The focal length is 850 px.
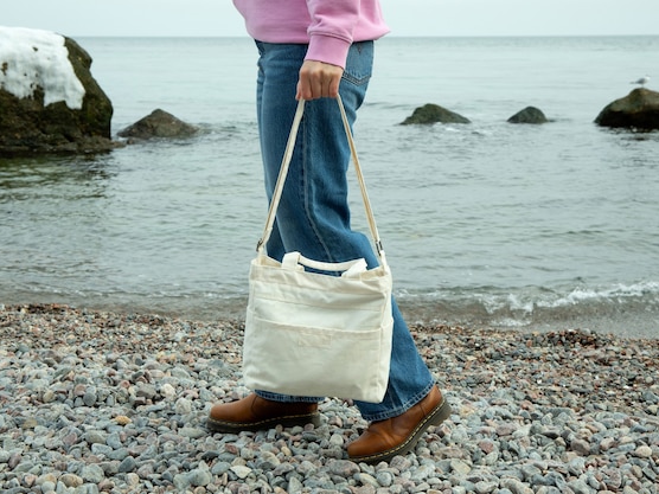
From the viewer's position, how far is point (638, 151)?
1485cm

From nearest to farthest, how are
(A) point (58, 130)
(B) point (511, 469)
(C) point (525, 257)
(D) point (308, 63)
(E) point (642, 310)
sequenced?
(D) point (308, 63) → (B) point (511, 469) → (E) point (642, 310) → (C) point (525, 257) → (A) point (58, 130)

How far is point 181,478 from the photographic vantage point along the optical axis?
8.87 feet

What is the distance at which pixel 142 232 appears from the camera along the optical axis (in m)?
8.94

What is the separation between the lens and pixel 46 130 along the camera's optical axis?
1431 centimetres

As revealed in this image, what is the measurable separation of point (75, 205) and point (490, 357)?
6.65 meters

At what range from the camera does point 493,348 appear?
525 cm

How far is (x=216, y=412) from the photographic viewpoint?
10.2ft

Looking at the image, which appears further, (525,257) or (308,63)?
(525,257)

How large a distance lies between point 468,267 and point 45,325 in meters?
3.80

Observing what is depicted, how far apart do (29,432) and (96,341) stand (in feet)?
7.01

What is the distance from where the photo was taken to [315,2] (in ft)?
7.77

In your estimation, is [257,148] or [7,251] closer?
[7,251]

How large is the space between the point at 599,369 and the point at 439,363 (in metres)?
0.89

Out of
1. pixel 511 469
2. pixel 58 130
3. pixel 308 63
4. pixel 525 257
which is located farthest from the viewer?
pixel 58 130

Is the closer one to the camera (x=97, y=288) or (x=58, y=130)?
(x=97, y=288)

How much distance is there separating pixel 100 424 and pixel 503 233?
6367 millimetres

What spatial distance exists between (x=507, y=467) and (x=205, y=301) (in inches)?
169

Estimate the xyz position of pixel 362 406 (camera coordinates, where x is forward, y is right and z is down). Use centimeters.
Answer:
(286, 11, 54)

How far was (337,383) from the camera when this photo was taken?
2.47m

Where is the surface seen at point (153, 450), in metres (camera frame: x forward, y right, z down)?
(2.92, -0.61, 0.70)

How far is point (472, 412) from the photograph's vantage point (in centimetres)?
342

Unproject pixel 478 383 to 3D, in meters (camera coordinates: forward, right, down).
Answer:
(4.48, 0.78, 0.72)
